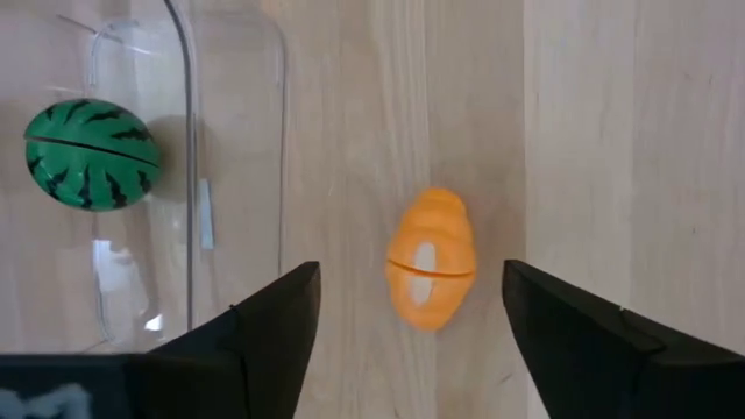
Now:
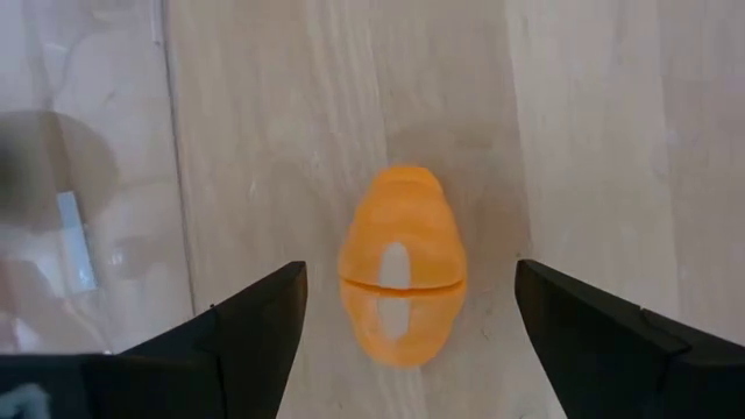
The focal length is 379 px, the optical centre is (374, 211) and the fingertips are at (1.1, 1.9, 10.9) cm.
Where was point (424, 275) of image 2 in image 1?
[445, 264]
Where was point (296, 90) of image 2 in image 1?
[369, 128]
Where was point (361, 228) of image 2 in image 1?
[404, 228]
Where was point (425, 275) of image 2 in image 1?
[445, 264]
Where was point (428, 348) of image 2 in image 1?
[441, 317]
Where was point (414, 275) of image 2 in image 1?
[438, 263]
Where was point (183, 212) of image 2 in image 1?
[281, 201]
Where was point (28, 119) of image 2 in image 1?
[180, 122]
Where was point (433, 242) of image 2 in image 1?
[453, 243]
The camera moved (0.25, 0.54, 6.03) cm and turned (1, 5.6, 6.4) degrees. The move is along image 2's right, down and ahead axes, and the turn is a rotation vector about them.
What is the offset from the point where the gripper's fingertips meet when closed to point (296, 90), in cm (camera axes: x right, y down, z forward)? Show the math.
Same point in image 1: (369, 128)
Lens distortion: small
With the camera's turn undone = (369, 128) rotated by (-1, -5.6, -6.4) degrees = (323, 137)
Disparity in y = 137 - 90 = 47 px
Pixels from centre = 137 - 211 = -74 px
Depth = (focal length × move down - pixels from centre × move ahead) / disparity = (379 × 0.54 - (-74) × 6.03) / 47 = (204.66 - (-446.22)) / 47 = 650.88 / 47 = 13.8 cm
Right of the camera = (x - centre x) × depth / focal length = (296 - 374) × 13.8 / 379 = -2.8 cm
Down from the camera = (y - centre y) × depth / focal length = (90 - 211) × 13.8 / 379 = -4.4 cm
Offset = (right, down, depth) - fingertips = (-2.8, -4.4, 13.8) - (1.1, 1.9, 10.9) = (-3.9, -6.3, 2.9) cm
Between the fingers? no
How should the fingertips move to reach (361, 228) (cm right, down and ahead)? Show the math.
Same point in image 1: (404, 228)
Lens distortion: small
With the camera's turn undone = (404, 228) rotated by (-1, -5.6, -6.4) degrees = (369, 233)
Disparity in x = 369 - 361 = 8 px, too small to triangulate
Depth by eye ≈ 11.8 cm
Right of the camera = (x - centre x) × depth / focal length = (361 - 374) × 11.8 / 379 = -0.4 cm
Down from the camera = (y - centre y) × depth / focal length = (228 - 211) × 11.8 / 379 = 0.5 cm
Offset = (right, down, depth) - fingertips = (-0.4, 0.5, 11.8) - (1.1, 1.9, 10.9) = (-1.5, -1.4, 0.9) cm
Between the fingers? maybe
